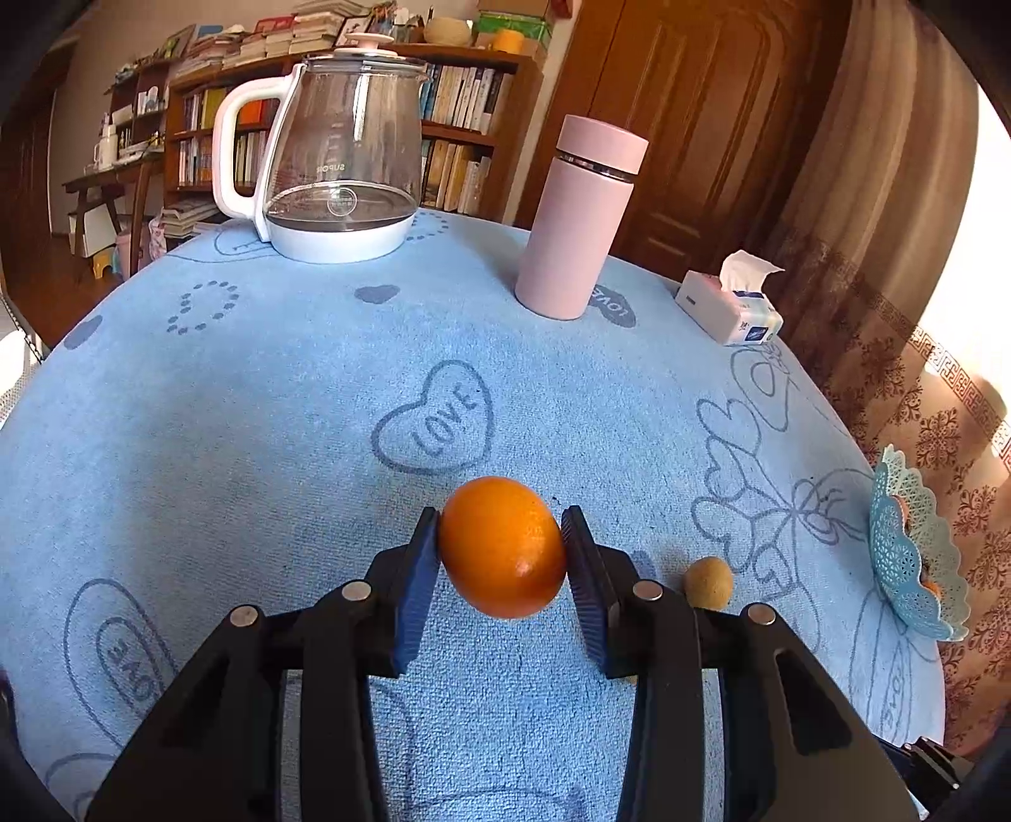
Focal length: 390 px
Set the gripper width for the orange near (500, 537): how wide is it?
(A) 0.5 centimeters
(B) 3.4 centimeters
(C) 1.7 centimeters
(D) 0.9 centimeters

B

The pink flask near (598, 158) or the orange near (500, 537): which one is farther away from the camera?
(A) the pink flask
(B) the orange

A

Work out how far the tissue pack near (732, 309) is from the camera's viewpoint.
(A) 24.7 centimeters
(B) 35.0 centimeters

B

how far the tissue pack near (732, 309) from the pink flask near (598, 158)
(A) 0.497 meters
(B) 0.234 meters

B

